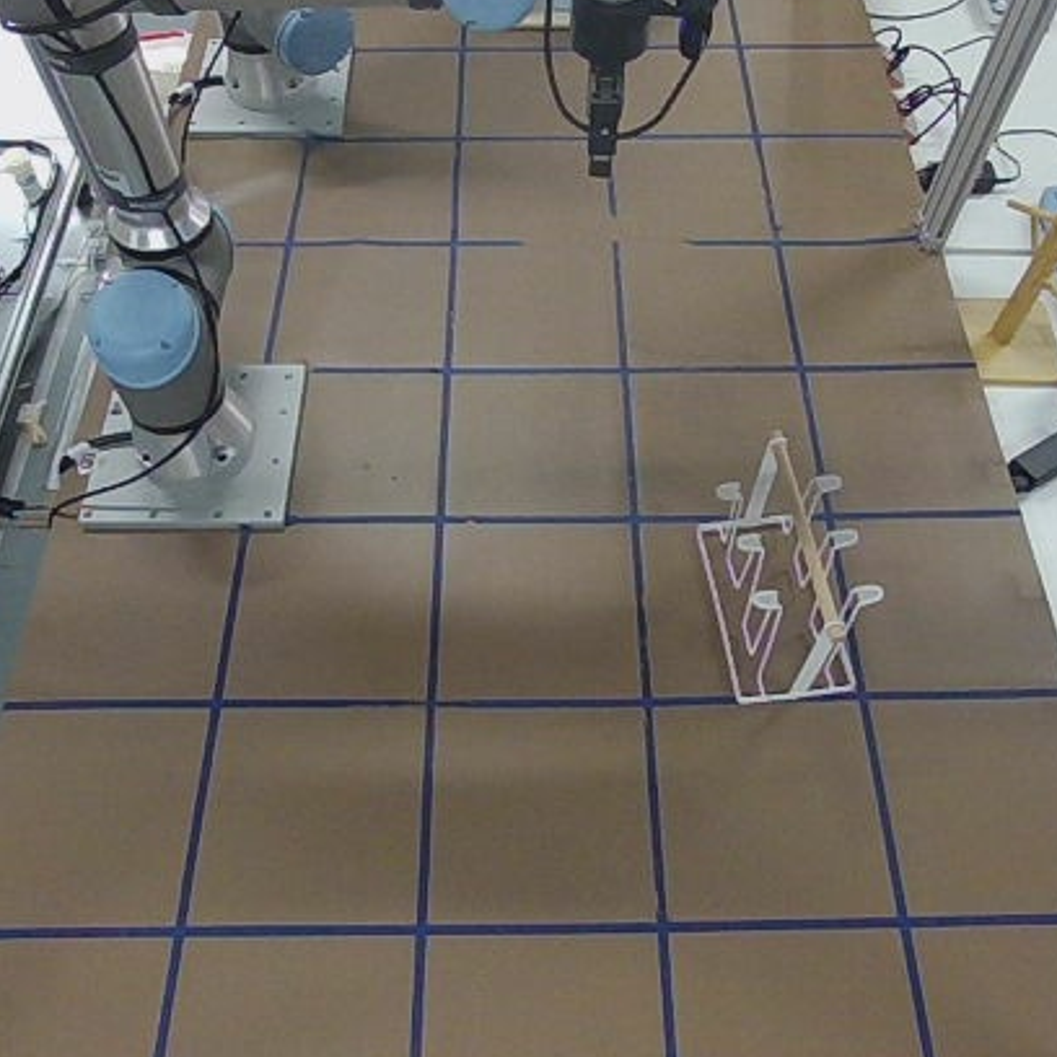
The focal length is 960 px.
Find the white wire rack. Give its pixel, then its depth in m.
(786, 617), 1.110 m
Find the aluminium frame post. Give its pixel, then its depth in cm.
(1034, 9), 110.3 cm
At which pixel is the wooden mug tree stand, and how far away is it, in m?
(1006, 340), 1.395 m
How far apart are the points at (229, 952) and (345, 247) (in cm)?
96.9
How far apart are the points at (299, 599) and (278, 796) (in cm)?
23.5
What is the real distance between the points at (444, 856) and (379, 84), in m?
1.294
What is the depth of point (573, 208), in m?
1.454
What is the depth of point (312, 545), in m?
1.161
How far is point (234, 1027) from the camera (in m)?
0.906
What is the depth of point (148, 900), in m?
0.956
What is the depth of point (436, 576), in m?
1.141
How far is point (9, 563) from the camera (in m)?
2.072
